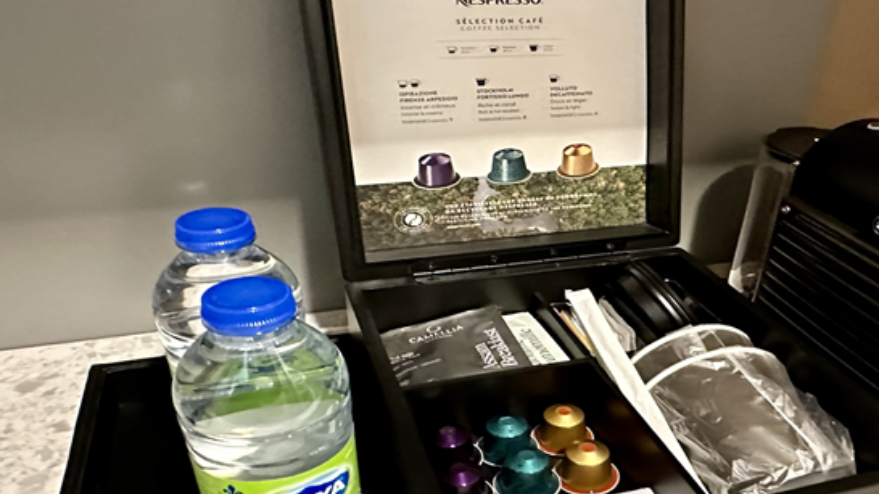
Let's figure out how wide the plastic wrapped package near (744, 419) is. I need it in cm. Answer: 7.4
